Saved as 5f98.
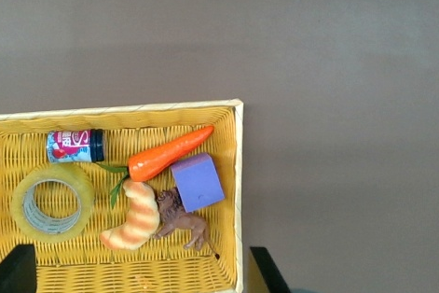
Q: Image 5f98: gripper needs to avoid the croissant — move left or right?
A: right
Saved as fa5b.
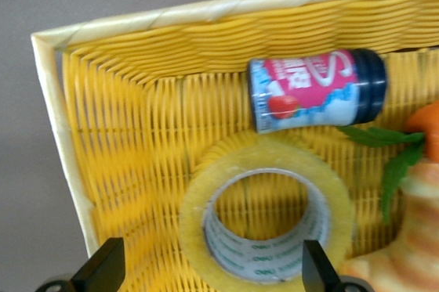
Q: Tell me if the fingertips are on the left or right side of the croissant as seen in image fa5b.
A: left
